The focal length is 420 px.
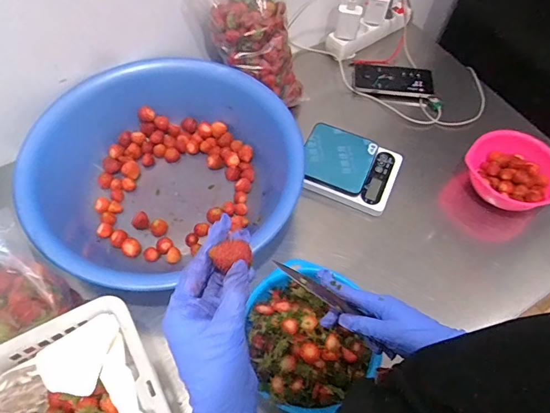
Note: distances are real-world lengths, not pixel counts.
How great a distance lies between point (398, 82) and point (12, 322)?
80.6 cm

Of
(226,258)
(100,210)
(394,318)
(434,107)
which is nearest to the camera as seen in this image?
(226,258)

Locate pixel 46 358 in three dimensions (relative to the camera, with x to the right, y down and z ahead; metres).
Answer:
(-0.247, 0.164, 0.457)

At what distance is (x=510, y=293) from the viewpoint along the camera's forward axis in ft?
2.287

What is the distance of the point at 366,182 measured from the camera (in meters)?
0.744

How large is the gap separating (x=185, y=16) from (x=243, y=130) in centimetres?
21.7

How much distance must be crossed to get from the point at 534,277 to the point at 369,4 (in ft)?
2.064

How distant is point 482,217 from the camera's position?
29.94 inches

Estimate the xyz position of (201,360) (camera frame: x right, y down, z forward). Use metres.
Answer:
(-0.049, 0.104, 0.285)

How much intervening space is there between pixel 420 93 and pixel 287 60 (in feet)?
1.033

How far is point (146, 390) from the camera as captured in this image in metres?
0.421

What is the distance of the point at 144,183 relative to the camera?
73.3cm

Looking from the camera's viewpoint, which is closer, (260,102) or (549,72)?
(260,102)

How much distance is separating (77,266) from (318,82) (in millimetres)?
624

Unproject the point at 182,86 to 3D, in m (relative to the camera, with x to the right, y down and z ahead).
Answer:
(-0.166, -0.214, 0.756)

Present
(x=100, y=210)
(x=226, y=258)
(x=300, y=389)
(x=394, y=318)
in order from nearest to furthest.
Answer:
(x=226, y=258) → (x=394, y=318) → (x=300, y=389) → (x=100, y=210)

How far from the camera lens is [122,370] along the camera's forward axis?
0.439 m

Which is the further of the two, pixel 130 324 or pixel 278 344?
pixel 278 344

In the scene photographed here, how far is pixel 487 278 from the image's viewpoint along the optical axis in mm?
706

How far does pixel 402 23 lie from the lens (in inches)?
37.80

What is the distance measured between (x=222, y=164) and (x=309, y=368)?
15.39 inches

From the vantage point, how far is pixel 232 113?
2.513ft

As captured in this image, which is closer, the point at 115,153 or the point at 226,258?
the point at 226,258
